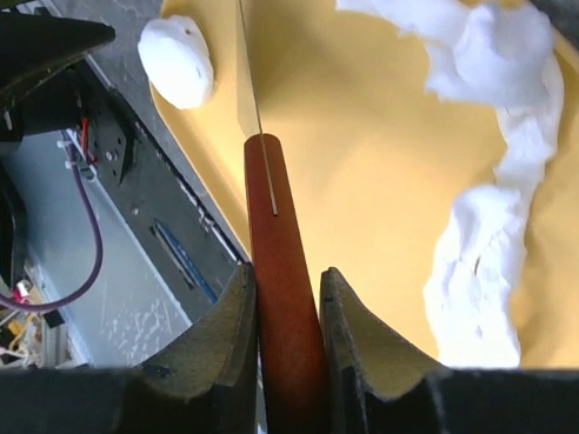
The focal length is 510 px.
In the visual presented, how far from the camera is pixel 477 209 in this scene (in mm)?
198

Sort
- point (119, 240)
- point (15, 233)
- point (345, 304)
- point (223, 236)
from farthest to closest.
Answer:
point (15, 233), point (119, 240), point (223, 236), point (345, 304)

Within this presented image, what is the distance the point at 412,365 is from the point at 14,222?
2.677 feet

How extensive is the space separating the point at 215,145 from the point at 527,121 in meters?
0.219

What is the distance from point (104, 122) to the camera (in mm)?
461

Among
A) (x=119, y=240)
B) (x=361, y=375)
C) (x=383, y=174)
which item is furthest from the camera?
(x=119, y=240)

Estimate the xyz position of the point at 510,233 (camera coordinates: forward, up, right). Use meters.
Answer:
(0.196, -0.006, 0.086)

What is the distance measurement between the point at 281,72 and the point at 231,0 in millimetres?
55

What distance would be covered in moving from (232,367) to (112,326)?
60.8cm

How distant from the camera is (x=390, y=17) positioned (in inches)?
8.13

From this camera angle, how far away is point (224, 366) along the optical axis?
0.078 m

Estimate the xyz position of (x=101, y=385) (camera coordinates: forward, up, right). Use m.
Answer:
(0.034, -0.011, -0.013)

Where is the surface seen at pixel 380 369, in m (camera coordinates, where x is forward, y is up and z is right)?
(0.075, -0.023, 0.014)

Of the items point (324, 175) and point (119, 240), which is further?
point (119, 240)

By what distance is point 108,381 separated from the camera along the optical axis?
3.4cm

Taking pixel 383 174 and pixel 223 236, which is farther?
pixel 223 236

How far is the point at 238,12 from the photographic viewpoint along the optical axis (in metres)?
0.286

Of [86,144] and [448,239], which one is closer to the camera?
[448,239]

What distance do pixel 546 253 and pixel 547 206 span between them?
0.064 ft

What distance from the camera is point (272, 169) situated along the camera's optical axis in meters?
0.176

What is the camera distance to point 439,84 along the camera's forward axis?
0.500 ft

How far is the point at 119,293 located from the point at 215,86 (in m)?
0.340

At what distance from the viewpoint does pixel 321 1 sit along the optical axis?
244 millimetres
